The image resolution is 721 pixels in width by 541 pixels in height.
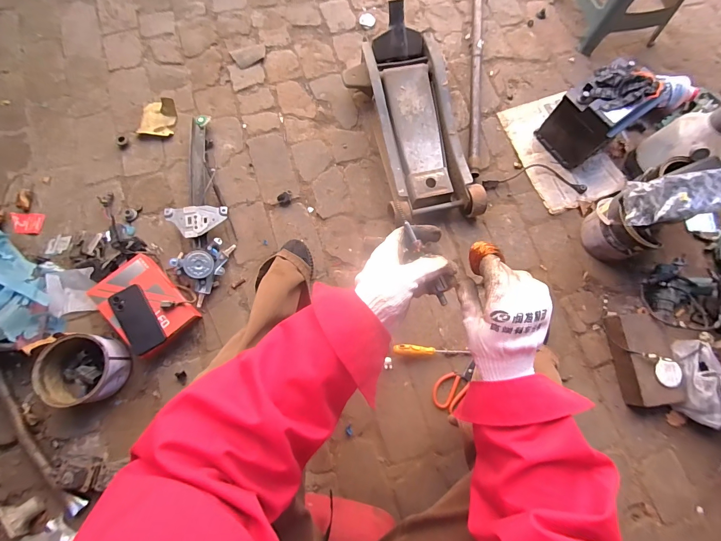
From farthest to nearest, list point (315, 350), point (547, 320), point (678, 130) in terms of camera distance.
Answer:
1. point (678, 130)
2. point (547, 320)
3. point (315, 350)

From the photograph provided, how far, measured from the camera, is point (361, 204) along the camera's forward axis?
96.7 centimetres

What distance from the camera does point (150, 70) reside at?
1025 millimetres

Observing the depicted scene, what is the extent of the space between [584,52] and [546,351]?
3.395ft

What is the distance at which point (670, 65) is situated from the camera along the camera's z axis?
1.095 metres

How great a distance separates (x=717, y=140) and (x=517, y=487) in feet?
3.323

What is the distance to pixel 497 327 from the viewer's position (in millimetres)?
353

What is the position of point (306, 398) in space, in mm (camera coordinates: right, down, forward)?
(-51, 120, 313)

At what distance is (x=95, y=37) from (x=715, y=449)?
2127 mm

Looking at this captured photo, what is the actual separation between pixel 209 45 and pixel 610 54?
1.301 meters

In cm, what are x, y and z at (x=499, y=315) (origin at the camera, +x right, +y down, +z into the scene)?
(14.6, 4.7, 34.9)

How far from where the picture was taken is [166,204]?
911 mm

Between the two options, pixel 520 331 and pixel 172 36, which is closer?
pixel 520 331

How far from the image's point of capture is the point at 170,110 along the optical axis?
99.1 centimetres

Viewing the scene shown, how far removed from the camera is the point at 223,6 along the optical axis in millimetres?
1103

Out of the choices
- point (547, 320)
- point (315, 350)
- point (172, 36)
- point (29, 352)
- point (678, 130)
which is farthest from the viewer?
point (172, 36)

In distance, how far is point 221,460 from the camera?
0.992 ft

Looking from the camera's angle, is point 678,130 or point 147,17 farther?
point 147,17

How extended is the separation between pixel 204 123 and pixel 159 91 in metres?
0.196

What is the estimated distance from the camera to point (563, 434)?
349mm

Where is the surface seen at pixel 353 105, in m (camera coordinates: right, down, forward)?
(-0.022, -0.516, 1.043)

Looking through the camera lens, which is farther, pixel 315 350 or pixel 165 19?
pixel 165 19

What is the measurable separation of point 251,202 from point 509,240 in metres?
0.743
